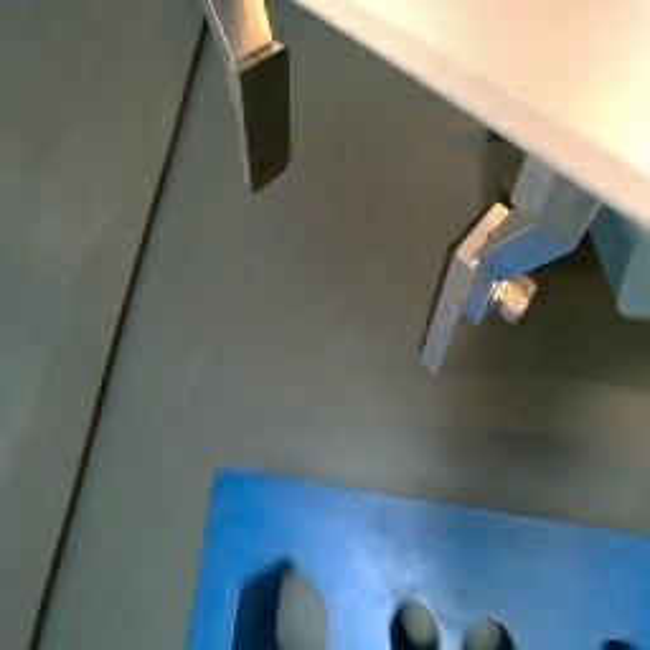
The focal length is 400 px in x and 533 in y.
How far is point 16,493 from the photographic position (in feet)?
0.807

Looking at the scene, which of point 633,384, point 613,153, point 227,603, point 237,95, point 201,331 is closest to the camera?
point 613,153

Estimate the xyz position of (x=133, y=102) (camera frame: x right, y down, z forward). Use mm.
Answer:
(-149, -137, 319)

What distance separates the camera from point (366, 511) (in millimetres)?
166

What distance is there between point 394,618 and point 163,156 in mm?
304

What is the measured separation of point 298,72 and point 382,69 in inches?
2.74

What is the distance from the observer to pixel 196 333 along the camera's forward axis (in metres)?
0.278

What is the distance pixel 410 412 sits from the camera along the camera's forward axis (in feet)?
0.727

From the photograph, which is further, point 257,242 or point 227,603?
point 257,242

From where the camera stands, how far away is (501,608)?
0.143 m

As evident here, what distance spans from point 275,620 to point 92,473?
0.152 meters

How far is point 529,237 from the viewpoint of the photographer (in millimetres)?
90

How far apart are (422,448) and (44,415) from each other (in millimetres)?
241

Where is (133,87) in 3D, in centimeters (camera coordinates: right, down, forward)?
(-15.0, -14.7, 32.1)

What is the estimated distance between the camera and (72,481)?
264 mm

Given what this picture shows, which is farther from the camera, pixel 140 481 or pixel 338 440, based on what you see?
pixel 140 481

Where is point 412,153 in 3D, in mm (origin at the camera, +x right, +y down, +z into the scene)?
(65, -89, 269)

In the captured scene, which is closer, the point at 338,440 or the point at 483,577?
the point at 483,577

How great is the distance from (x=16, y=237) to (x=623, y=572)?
0.350 m

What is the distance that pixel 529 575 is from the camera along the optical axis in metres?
0.144

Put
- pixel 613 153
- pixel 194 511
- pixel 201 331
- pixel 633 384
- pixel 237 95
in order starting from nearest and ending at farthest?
pixel 613 153
pixel 237 95
pixel 633 384
pixel 194 511
pixel 201 331

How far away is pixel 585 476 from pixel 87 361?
30.6 centimetres

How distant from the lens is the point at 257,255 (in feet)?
0.924
